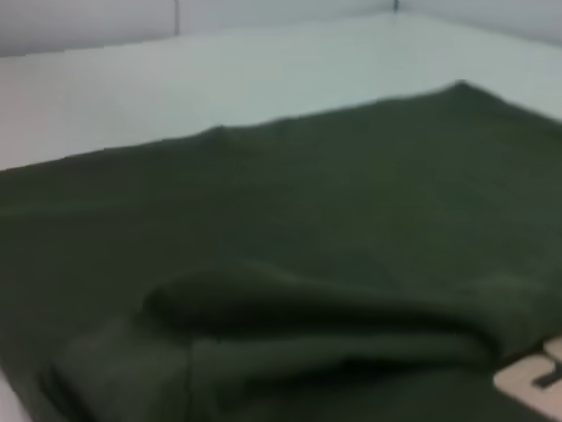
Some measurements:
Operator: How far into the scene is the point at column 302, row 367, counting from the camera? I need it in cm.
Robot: 31.1 centimetres
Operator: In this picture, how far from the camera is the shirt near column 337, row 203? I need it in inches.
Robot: 19.2 inches
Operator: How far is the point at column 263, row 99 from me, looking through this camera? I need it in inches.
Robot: 27.4 inches
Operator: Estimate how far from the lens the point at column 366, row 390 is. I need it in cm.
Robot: 31.1 centimetres
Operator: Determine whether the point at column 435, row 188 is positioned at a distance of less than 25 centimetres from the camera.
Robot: no
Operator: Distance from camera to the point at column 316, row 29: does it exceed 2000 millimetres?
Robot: no
